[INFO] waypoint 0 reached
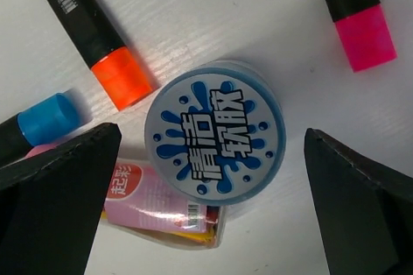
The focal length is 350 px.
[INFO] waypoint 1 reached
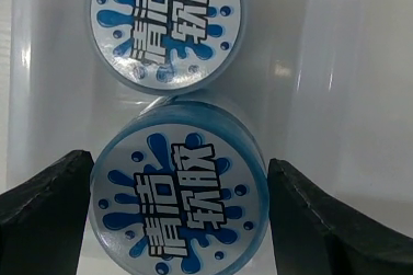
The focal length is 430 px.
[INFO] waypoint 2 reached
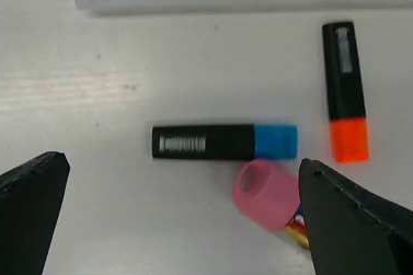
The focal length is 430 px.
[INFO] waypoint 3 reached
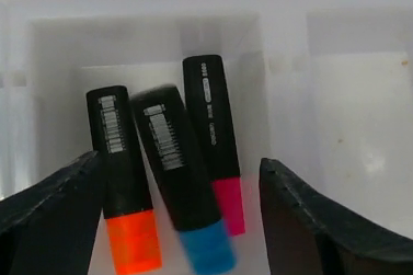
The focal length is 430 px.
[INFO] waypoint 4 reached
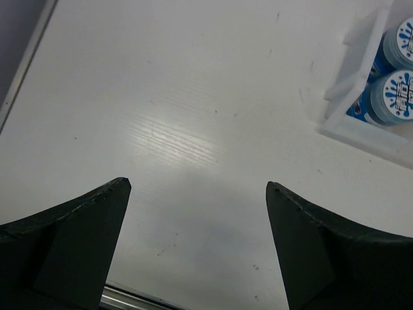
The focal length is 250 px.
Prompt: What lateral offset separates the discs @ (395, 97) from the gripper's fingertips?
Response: For the discs @ (395, 97): 22.4 cm to the right.

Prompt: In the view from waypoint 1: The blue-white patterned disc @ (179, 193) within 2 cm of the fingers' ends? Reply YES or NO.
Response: YES

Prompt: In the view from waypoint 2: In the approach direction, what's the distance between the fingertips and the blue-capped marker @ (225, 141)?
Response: Approx. 9.9 cm.

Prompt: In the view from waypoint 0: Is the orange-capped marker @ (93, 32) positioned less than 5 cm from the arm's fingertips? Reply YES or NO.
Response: NO

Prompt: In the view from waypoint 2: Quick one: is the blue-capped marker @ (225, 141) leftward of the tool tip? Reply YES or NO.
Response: NO

